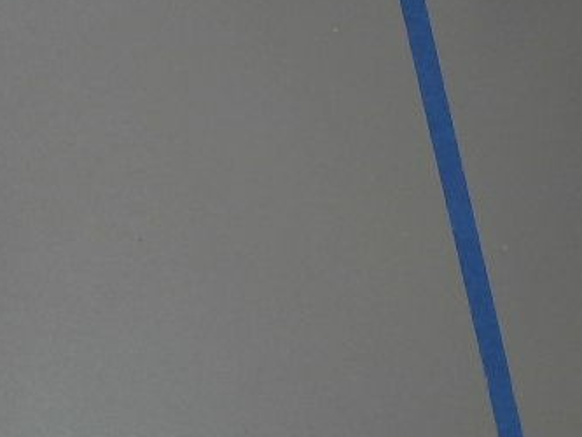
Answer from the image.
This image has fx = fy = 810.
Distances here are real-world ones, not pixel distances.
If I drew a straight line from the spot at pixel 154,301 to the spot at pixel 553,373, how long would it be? 175 millimetres
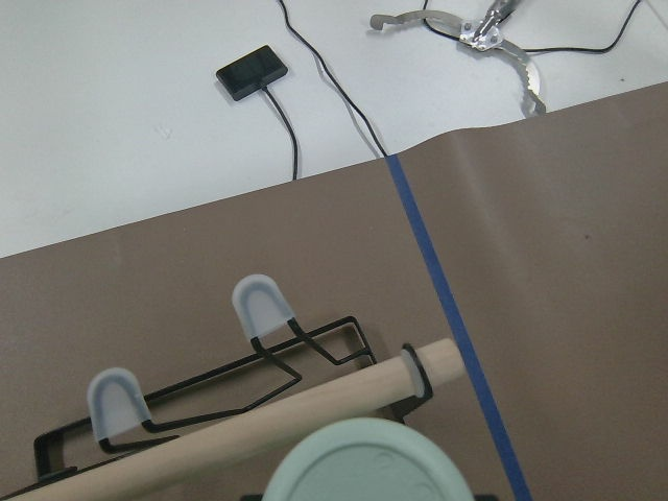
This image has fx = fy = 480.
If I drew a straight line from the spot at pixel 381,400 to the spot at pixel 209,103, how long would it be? 476 millimetres
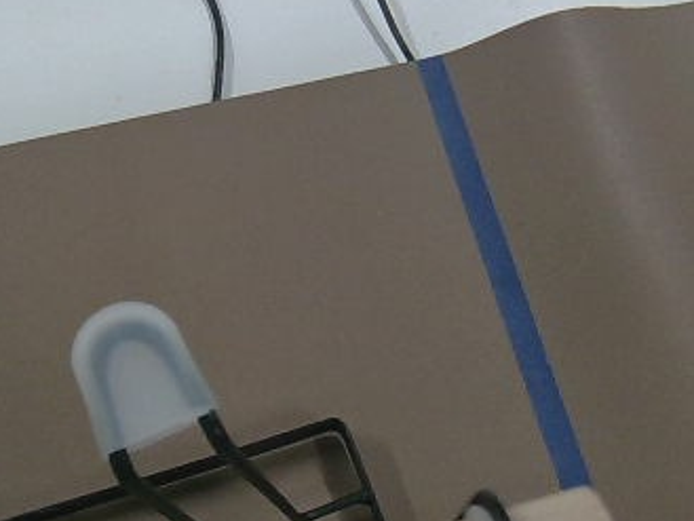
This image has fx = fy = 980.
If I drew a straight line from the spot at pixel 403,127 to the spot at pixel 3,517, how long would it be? 199 millimetres
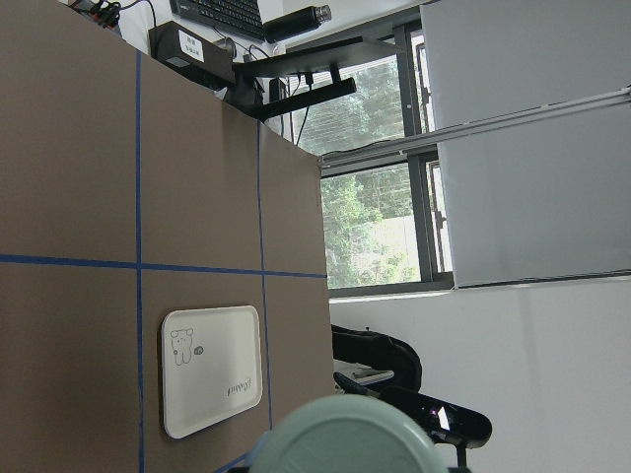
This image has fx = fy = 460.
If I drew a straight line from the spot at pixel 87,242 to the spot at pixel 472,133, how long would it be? 1263 millimetres
